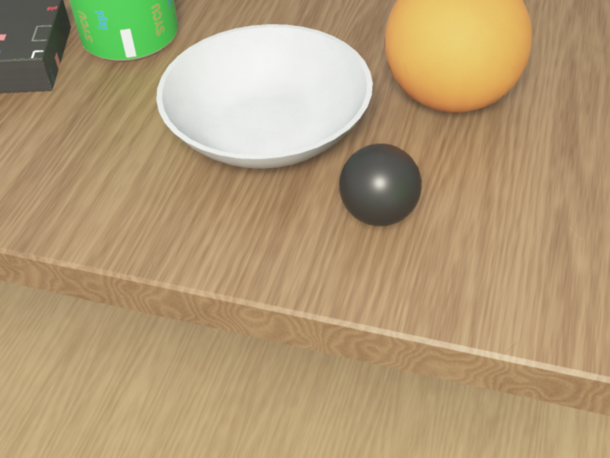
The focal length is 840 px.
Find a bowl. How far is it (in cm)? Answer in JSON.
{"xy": [264, 95], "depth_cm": 51.7}
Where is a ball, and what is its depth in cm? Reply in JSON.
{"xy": [380, 185], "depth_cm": 41.3}
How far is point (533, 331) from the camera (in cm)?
39.4
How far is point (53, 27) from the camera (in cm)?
54.2
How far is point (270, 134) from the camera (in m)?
0.491
